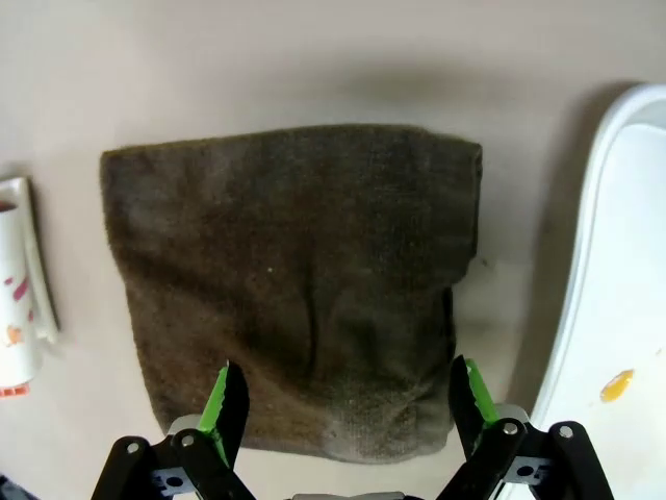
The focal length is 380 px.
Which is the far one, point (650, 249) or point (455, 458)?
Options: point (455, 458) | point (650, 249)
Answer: point (455, 458)
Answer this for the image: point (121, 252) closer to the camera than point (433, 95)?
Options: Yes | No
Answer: No
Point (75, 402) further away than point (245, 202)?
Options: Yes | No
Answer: Yes
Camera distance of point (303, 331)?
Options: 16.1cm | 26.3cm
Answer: 16.1cm
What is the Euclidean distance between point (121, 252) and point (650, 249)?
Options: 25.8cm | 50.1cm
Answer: 25.8cm
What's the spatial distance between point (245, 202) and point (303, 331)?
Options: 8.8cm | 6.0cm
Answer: 6.0cm
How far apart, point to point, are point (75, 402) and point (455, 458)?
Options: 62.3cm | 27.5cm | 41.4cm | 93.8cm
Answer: 27.5cm
